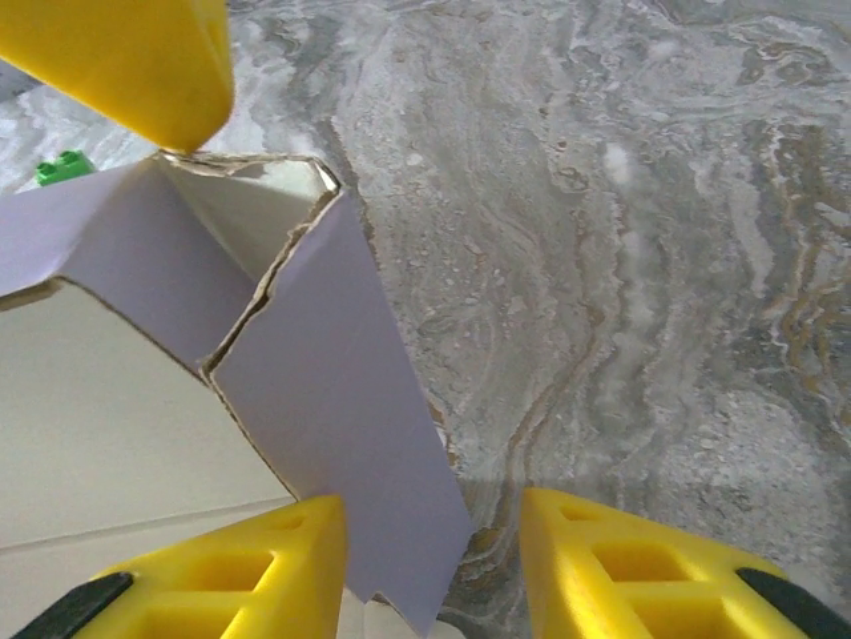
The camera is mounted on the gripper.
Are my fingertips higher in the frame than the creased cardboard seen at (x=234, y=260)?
no
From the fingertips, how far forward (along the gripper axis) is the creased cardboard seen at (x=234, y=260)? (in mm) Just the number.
35
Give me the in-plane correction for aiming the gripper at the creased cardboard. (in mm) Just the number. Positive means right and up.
[-41, 37]
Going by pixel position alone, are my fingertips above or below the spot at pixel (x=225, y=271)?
below
